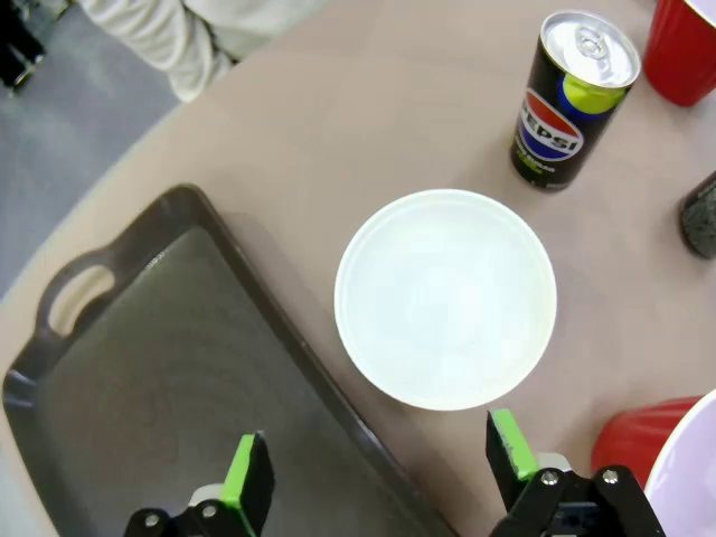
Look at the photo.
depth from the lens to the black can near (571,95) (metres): 0.168
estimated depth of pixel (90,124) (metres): 1.451
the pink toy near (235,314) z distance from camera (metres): Pink toy not visible.
